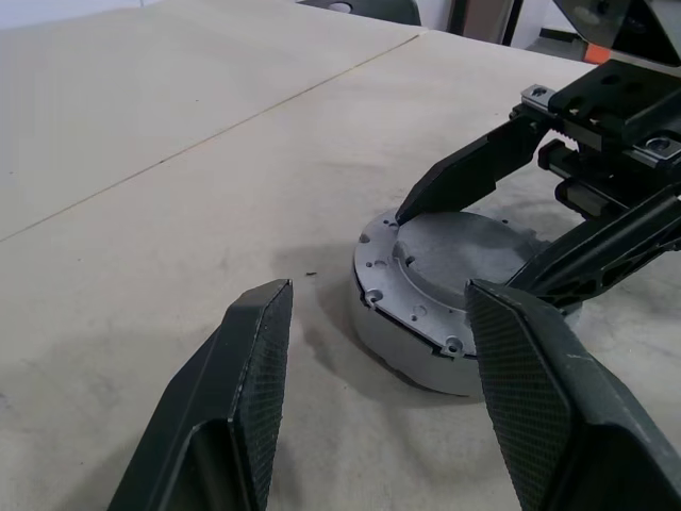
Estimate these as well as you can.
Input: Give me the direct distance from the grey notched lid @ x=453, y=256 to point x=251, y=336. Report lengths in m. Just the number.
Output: 0.109
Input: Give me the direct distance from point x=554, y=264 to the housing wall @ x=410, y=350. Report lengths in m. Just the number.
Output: 0.055
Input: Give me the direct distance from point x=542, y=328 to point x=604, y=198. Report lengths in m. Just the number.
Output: 0.111
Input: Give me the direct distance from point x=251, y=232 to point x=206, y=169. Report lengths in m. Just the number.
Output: 0.075
